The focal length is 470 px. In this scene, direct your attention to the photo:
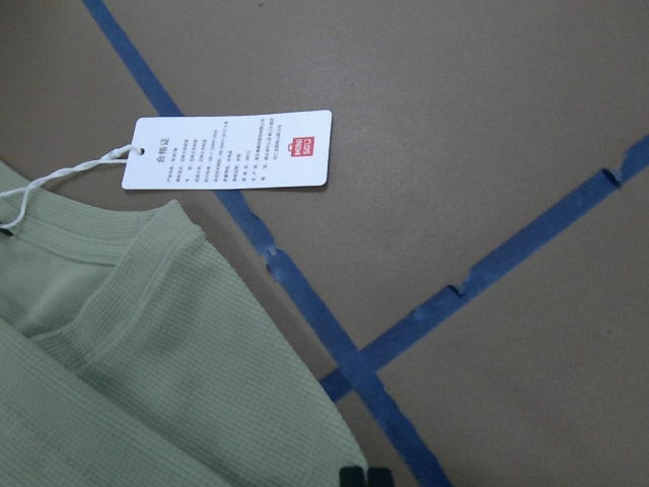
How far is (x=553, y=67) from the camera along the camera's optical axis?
0.209 meters

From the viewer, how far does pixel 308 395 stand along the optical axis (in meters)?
0.170

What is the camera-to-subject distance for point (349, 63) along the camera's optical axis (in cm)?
23.1

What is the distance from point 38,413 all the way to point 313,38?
0.211 m

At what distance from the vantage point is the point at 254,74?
239mm

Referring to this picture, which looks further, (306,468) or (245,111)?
(245,111)

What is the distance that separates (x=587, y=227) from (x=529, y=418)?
75 mm

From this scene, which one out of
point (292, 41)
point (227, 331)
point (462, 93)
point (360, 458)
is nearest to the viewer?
point (360, 458)

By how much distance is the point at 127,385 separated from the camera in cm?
19.0

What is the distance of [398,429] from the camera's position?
0.543ft

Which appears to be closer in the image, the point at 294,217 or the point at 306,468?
the point at 306,468

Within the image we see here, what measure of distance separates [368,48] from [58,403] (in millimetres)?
209

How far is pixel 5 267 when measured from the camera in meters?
0.223

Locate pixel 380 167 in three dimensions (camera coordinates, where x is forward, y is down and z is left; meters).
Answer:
(0.206, -0.033, -0.024)

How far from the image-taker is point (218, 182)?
0.219 m

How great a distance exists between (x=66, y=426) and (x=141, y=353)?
37 millimetres

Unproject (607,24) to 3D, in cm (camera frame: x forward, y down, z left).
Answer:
(21.2, -9.9, -12.8)

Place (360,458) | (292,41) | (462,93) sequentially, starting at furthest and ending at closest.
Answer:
(292,41) → (462,93) → (360,458)

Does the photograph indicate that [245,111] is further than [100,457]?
Yes

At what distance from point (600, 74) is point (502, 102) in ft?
0.142

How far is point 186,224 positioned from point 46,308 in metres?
0.075

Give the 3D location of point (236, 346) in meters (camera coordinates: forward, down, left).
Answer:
(0.185, 0.041, 0.035)

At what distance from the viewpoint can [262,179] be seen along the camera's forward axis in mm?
214
